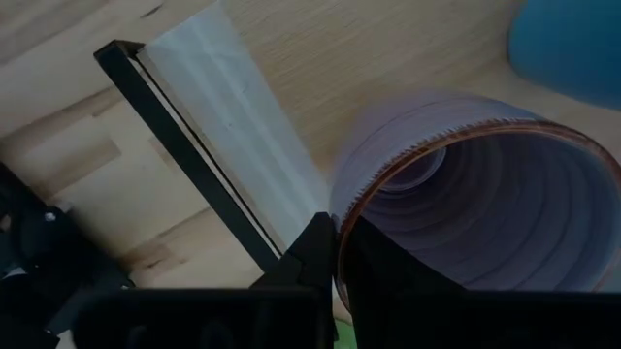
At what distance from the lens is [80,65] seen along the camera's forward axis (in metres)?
0.278

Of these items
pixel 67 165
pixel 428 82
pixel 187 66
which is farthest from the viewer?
pixel 67 165

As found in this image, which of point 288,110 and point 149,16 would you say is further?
point 149,16

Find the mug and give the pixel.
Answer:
(427, 218)

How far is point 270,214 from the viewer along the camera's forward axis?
0.626 feet

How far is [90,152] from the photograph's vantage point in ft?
1.004

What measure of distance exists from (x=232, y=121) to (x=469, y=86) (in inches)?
5.30

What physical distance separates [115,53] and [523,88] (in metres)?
0.211

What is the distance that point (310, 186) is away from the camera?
0.188 metres

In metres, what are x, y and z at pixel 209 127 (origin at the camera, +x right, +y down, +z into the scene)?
(-0.055, -0.027, 0.167)

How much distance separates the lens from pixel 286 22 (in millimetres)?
156

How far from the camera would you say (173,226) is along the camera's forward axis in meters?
0.346

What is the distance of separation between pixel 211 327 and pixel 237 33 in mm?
149

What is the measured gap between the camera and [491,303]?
0.035 meters

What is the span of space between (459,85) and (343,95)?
67 mm

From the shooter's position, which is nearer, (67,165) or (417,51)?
(417,51)

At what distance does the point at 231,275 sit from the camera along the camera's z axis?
37.8 centimetres

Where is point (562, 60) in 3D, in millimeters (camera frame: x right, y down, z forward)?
(114, -53, 142)
